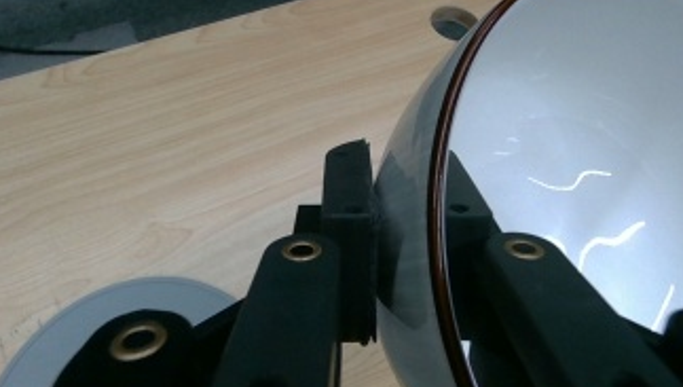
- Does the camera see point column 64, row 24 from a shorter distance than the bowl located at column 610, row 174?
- no
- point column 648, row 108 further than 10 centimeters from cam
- yes
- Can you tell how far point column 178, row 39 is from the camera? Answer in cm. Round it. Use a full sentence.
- In this image, the depth of point column 178, row 39 is roughly 39 centimeters.
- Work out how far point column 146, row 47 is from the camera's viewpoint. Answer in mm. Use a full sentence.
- From where the picture was taken, point column 146, row 47 is about 388 millimeters away.
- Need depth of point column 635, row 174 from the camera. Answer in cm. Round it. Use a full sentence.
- The range from the camera to point column 635, row 174 is 16 centimeters.
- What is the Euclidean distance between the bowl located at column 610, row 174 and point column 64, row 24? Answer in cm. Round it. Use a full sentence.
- Measured in 3D, the distance from the bowl located at column 610, row 174 to point column 64, row 24 is 136 centimeters.
